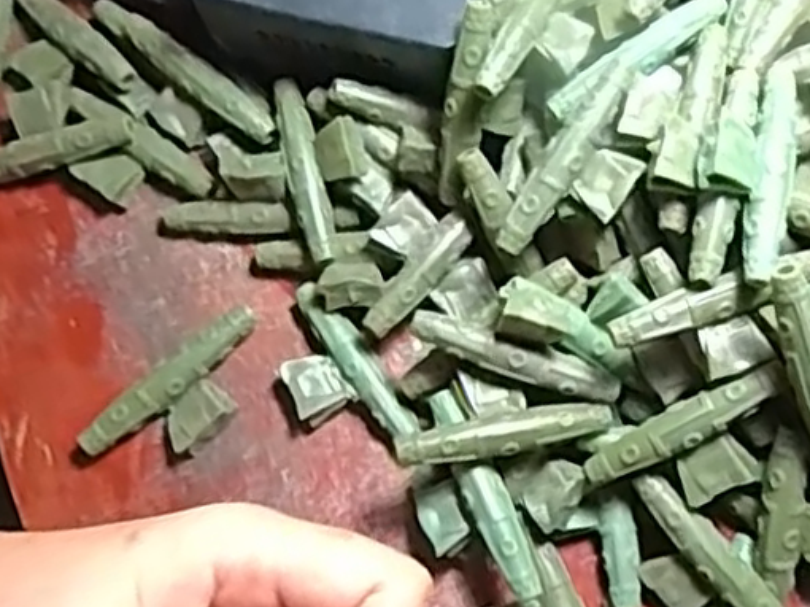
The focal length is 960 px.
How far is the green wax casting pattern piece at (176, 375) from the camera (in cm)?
26.8
